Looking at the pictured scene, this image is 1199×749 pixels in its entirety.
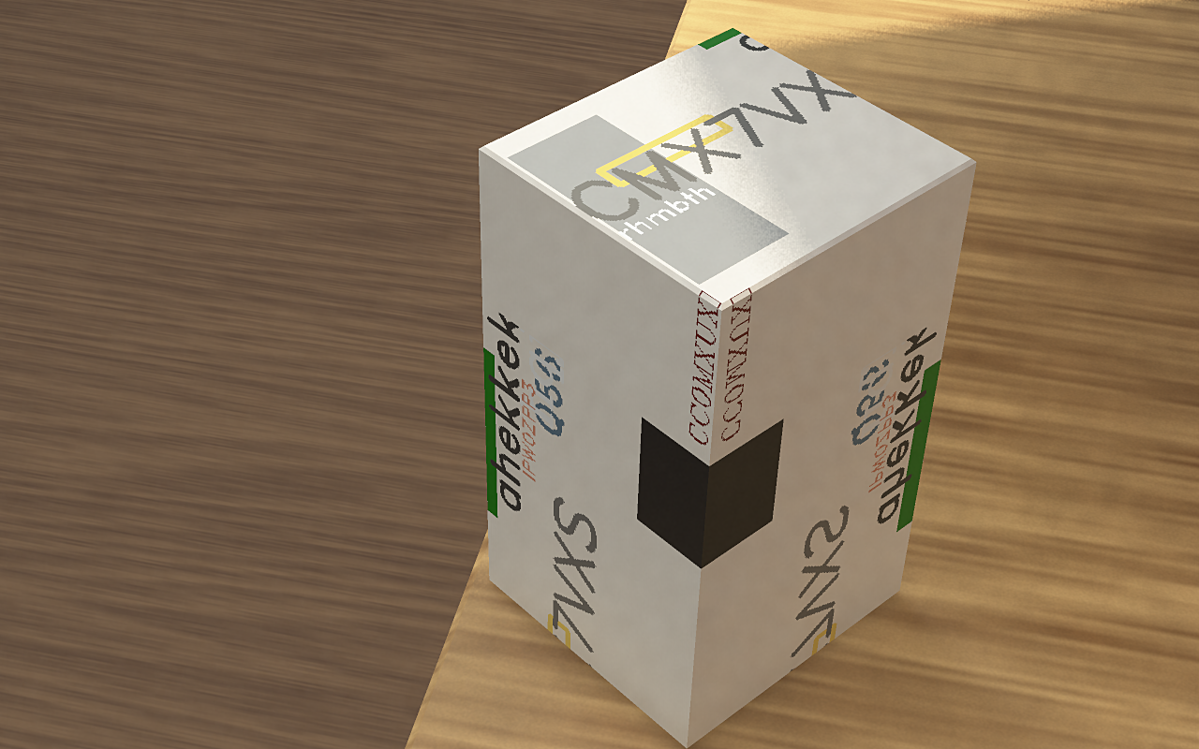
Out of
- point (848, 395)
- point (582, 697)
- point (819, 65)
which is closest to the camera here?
point (848, 395)

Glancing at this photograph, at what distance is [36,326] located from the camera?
1697 mm

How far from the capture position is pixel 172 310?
171.8cm

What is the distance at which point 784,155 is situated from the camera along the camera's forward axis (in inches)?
14.74

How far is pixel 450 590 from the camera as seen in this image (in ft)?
4.810

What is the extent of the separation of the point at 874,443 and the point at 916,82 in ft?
0.835

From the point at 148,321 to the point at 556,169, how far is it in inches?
54.88

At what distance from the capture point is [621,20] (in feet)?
6.969

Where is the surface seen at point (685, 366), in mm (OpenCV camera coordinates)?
(16, -1, 354)

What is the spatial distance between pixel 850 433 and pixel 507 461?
78 millimetres

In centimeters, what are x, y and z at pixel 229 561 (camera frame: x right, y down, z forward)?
(-28.8, 14.6, 148.5)

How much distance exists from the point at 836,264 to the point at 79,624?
1.177m

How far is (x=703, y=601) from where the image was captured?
0.389 metres

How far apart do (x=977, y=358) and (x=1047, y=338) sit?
0.023 meters

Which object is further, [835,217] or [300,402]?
[300,402]

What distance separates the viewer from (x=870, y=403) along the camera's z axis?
39.6cm

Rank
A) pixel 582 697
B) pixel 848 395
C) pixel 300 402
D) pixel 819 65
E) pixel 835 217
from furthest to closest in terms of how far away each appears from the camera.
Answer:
pixel 300 402 > pixel 819 65 > pixel 582 697 > pixel 848 395 > pixel 835 217

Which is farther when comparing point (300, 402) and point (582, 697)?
point (300, 402)

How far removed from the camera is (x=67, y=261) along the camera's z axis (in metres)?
1.770

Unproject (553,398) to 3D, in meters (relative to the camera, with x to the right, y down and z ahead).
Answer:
(-0.010, 0.005, 0.396)

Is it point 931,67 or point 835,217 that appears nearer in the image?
point 835,217

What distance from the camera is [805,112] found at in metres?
0.386
